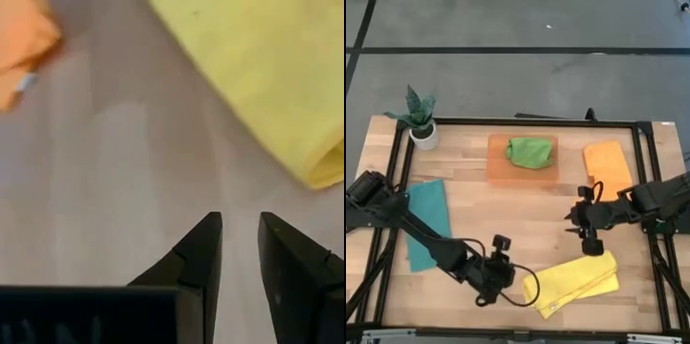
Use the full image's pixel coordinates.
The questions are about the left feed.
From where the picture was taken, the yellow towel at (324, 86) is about 6.5 in away.
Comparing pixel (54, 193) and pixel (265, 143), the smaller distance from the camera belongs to pixel (265, 143).
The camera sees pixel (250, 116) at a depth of 7.3 in.
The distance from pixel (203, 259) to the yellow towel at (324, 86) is 5.6 in.
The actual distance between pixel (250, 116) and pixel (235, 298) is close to 4.3 in.
